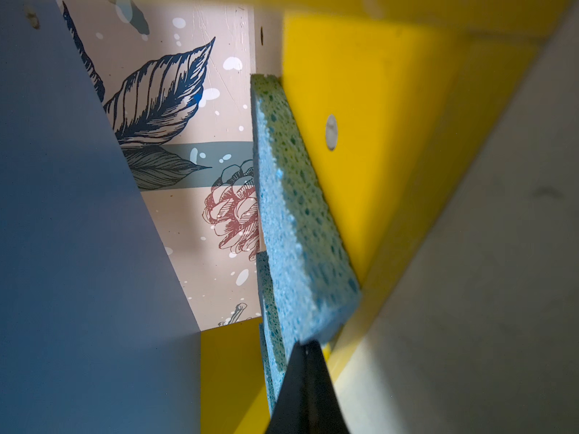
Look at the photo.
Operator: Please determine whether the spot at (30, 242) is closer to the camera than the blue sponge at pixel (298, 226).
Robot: No
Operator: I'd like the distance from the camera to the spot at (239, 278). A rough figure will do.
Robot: Approx. 67 cm
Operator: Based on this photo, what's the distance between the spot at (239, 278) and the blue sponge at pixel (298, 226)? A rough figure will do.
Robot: Approx. 62 cm
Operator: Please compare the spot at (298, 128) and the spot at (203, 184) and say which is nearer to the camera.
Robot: The spot at (298, 128)
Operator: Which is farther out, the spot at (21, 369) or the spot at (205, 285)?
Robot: The spot at (205, 285)
